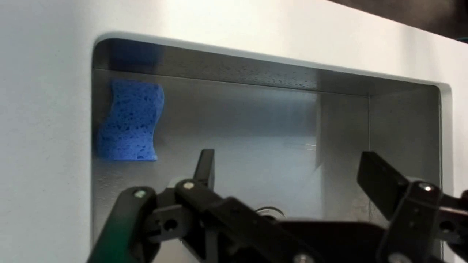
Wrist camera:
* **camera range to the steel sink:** 47.2 cm.
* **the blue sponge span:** 11.3 cm.
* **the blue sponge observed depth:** 37.2 cm.
